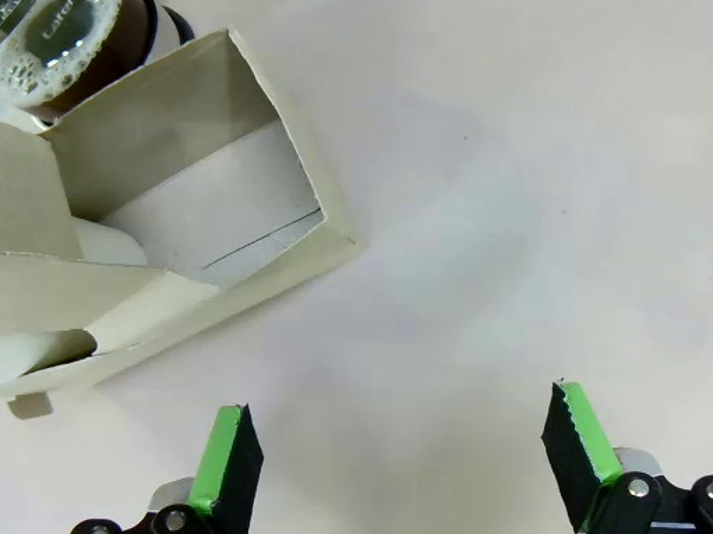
- If you measured straight from the drink at pixel (136,27) to the open brown cardboard box at pixel (163,121) with a ruler, what would you get? Tell me briefly.
- The distance is about 5cm.
- Measure how much further back pixel (32,519) is relative to the drink at pixel (136,27). Tell me briefly.
- Around 6cm, I think.
- i need the depth for the open brown cardboard box at pixel (163,121)
Tell me briefly.
- Estimated at 21cm.
- What's the depth of pixel (124,402) in this frame? Tell me briefly.
- It's 25cm away.
- Which sits in front relative to the camera, pixel (685,497) or pixel (529,169)? Tell me briefly.
- It looks like pixel (685,497) is nearer.
- Say how far pixel (401,476) is from pixel (124,402). Tell me briefly.
- Around 15cm, point to point.
- the depth at pixel (401,476)? Tell me briefly.
- 22cm, roughly.
- More than 50cm between the camera and pixel (523,324)? Reply YES or NO.
- NO
